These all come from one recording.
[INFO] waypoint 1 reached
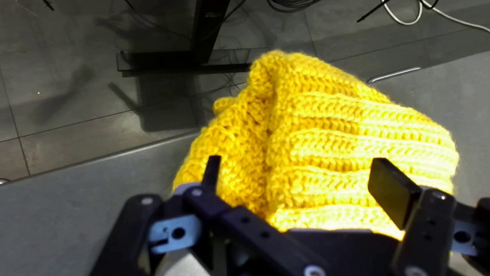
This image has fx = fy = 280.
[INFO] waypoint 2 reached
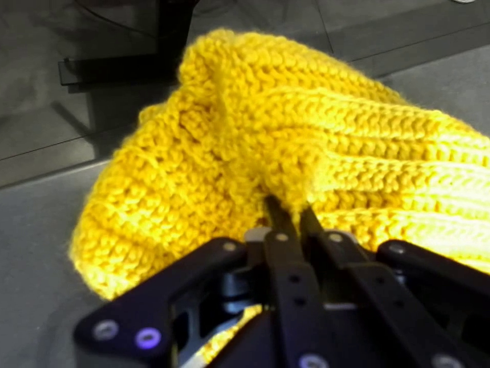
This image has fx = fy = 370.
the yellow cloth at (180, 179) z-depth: 0.169 m
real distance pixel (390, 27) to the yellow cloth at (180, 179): 1.222 m
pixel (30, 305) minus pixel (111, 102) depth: -0.853 m
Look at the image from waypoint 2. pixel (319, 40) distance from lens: 1.132 m
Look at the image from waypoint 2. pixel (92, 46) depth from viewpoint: 1.027 m
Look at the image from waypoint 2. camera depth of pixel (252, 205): 0.167 m
